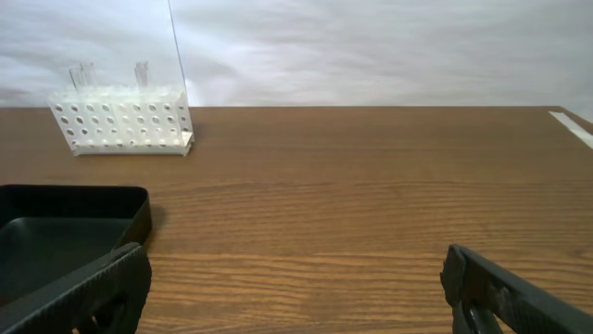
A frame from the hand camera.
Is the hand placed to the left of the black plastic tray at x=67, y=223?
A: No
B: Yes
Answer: A: No
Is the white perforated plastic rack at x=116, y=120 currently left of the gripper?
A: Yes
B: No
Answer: A: Yes
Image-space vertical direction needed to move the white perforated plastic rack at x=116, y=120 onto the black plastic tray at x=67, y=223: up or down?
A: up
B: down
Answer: B: down
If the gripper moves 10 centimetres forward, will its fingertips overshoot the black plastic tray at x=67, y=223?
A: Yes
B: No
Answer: B: No
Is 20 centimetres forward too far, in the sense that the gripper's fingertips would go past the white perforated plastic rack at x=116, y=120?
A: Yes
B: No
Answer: B: No
